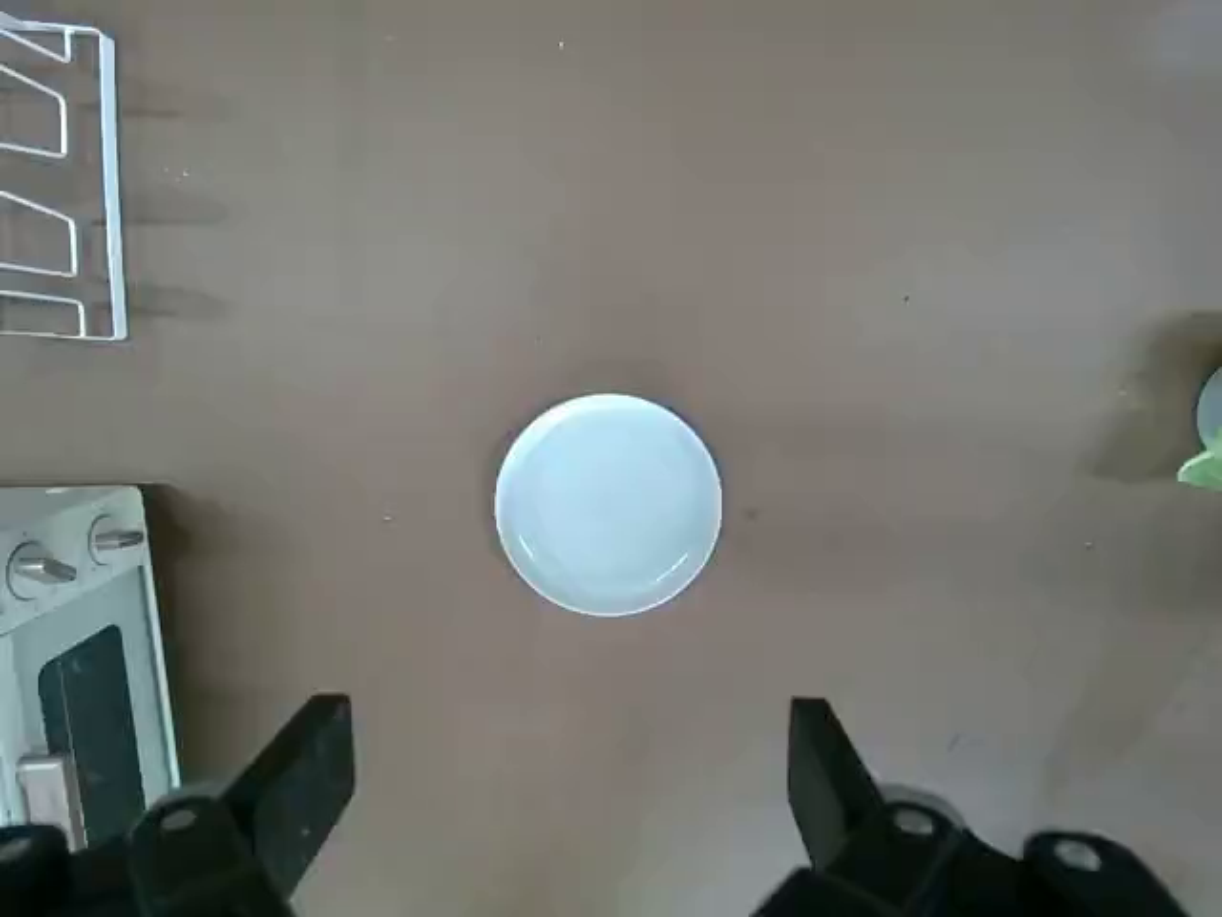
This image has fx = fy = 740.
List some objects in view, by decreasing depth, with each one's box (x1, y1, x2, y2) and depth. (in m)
- white plate: [495, 394, 722, 617], 0.614 m
- white wire rack: [0, 11, 128, 342], 0.585 m

